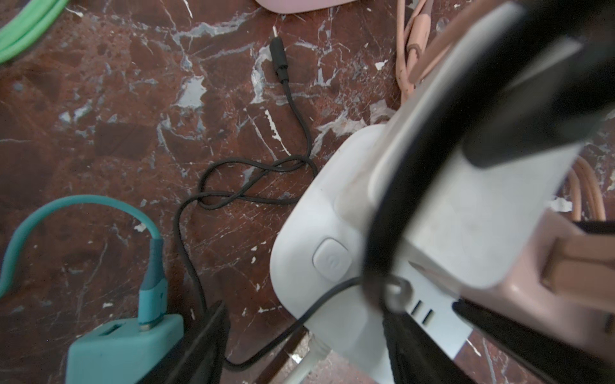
Which vertical direction in image space increases the gripper's clearance from the teal adapter near (122,349)?
A: up
B: down
A

If the gripper moves 0.7 cm straight forward, do its fingertips overshoot the position level with the white socket block near (310,232)?
A: Yes
B: No
B

Which way, left or right, should the teal adapter near (122,349) be dragged across the image to reach the white socket block near (310,232)?
A: right
B: left
A

down or up in the image to keep the gripper away from the white socket block near (310,232)?
A: up
B: down
B

